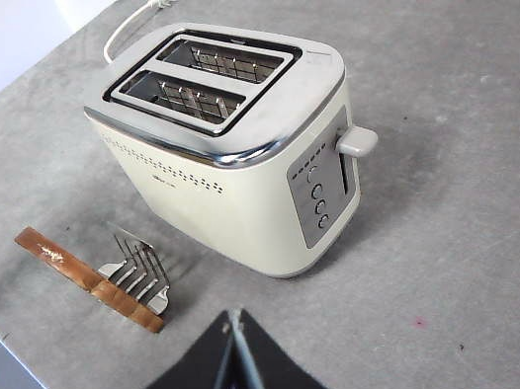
the toaster width, estimated: 11 in.
the toaster distance from lens: 13 in.
